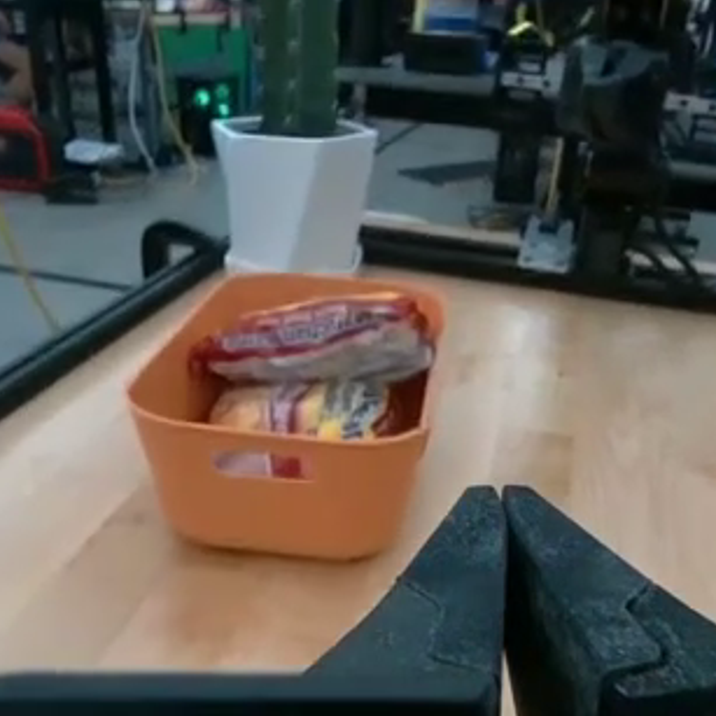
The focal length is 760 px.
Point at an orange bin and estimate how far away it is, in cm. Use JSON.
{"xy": [323, 514], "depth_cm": 35.1}
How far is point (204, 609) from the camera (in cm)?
33.7
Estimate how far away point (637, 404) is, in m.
0.552
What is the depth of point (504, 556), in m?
0.083
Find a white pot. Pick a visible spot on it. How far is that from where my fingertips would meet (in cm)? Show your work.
Where the fingertips would meet: pixel (505, 533), depth ~ 11.0 cm
White pot: pixel (297, 176), depth ~ 62.2 cm
Ahead = object depth - fingertip depth = 62.2 - 11.0 = 51.2 cm
Right of the fingertips ~ -12.4 cm
Down from the fingertips ~ -20.5 cm
Distance = sqrt(ahead**2 + right**2 + down**2) = sqrt(51.2**2 + (-12.4)**2 + (-20.5)**2) = 56.5 cm
